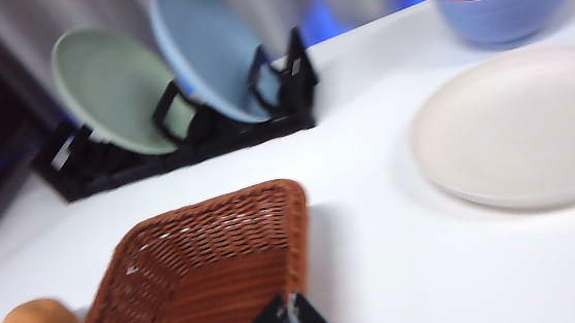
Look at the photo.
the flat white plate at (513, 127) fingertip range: 14.7in
